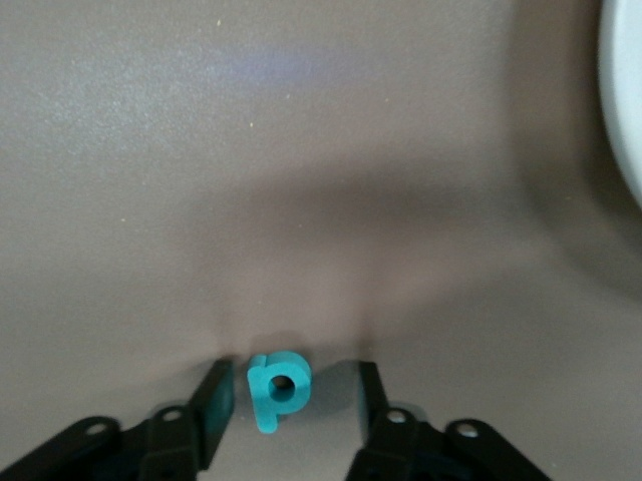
Need depth of pixel x=452, y=86 from the camera.
13.6 cm
Guess how far pixel x=581, y=276 is from the lens.
15.3 cm
Of pixel x=213, y=214 and pixel x=447, y=442, which lies nearer to the camera?
pixel x=447, y=442
